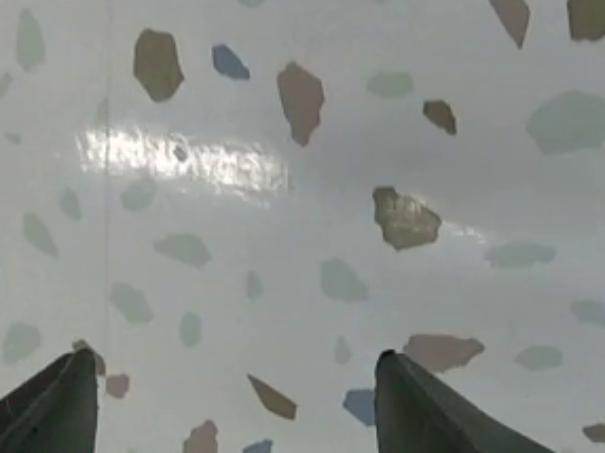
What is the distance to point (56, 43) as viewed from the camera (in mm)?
231

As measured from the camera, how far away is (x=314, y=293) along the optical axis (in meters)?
0.234

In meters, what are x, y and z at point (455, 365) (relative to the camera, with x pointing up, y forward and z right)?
(-0.038, 0.229, 0.042)

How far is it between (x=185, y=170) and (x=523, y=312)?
9.9 cm

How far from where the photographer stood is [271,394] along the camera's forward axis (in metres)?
0.248

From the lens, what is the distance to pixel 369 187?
8.66 inches

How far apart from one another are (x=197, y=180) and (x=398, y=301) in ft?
0.212

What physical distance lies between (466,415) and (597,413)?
0.127m

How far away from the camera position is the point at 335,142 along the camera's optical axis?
21.9 cm

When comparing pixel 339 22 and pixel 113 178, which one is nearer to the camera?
pixel 339 22

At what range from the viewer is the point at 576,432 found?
22.6 centimetres

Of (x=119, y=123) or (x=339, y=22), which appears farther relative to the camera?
(x=119, y=123)

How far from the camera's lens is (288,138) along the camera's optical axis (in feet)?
0.727

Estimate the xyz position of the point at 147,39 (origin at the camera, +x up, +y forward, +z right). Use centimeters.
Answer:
(5.0, 22.3, -4.2)

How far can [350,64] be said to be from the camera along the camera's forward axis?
8.32 inches

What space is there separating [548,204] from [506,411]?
2.34 inches

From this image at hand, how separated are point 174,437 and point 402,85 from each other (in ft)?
0.434

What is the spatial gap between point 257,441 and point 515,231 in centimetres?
10.2

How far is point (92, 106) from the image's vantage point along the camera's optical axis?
0.767ft

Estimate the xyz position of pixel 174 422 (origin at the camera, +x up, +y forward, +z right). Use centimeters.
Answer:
(-6.2, 26.1, -4.1)
